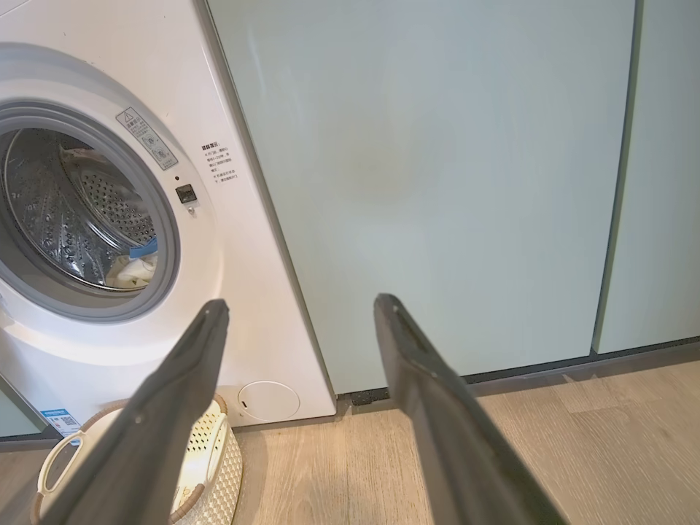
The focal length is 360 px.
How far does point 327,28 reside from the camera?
1.142ft

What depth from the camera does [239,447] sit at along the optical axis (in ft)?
2.152

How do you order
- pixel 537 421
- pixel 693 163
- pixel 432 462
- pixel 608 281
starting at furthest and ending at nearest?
pixel 537 421 > pixel 608 281 > pixel 693 163 > pixel 432 462

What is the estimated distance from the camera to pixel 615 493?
0.509 meters

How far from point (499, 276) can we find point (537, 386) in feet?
0.947

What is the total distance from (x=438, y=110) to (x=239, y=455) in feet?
2.022

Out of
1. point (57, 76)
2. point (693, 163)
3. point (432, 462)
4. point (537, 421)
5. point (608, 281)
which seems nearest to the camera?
point (432, 462)

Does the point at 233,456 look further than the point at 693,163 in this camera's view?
Yes

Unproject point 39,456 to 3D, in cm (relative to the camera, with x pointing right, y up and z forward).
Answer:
(-72.6, -45.9, 72.5)

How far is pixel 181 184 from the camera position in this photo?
43.3 centimetres

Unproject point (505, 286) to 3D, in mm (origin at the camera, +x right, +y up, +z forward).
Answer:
(217, -35, 531)

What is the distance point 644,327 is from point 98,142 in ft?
2.691

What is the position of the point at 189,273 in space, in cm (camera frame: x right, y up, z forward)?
(-23.7, -1.6, 50.1)

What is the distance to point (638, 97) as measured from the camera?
1.357ft

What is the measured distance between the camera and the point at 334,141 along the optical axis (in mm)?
408

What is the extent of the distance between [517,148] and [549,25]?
4.83 inches

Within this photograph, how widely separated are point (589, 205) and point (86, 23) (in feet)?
2.007

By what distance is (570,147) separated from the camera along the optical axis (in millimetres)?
438

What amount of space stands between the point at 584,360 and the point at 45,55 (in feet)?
2.814

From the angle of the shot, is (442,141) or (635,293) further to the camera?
(635,293)

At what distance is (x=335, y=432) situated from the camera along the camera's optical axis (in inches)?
25.71

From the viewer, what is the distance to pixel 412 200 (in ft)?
1.483

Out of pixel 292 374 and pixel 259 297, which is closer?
pixel 259 297
